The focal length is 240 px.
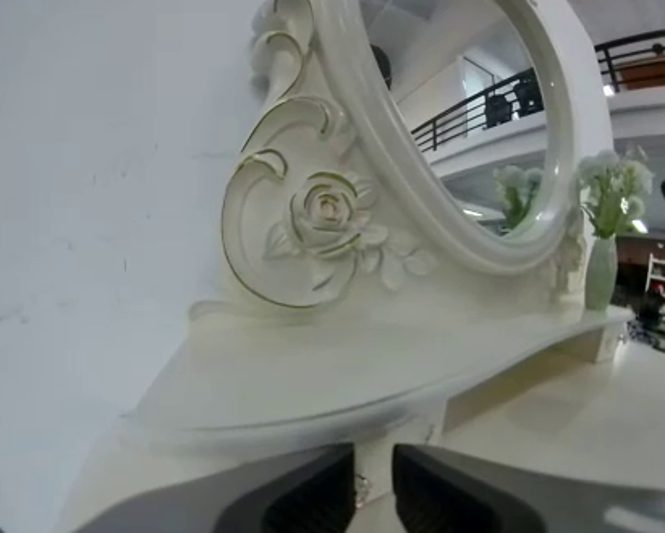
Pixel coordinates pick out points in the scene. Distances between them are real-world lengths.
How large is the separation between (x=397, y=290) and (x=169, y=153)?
9.79 inches

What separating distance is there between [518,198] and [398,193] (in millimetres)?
373

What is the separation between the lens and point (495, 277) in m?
0.303

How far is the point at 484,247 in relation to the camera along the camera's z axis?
27.9cm

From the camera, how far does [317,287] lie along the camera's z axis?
8.72 inches

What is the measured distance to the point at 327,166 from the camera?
220 mm

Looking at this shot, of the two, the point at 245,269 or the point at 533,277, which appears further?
the point at 533,277

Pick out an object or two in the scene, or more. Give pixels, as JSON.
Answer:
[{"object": "raised back shelf", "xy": [330, 370]}, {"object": "oval mirror", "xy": [445, 86]}, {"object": "small drawer knob", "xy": [358, 481]}]

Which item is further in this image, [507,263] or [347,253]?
[507,263]

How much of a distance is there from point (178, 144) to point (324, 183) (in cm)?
13.2

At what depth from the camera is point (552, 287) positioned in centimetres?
37.2

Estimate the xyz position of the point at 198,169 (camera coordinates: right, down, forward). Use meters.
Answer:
(-0.115, -0.087, 0.203)

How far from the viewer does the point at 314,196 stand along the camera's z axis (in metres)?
0.213

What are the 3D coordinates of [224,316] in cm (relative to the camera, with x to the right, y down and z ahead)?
(-10.0, 4.3, 21.6)

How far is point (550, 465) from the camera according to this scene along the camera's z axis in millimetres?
117

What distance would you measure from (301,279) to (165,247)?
123 mm

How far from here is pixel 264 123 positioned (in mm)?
206

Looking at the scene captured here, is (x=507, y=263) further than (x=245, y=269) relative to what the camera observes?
Yes
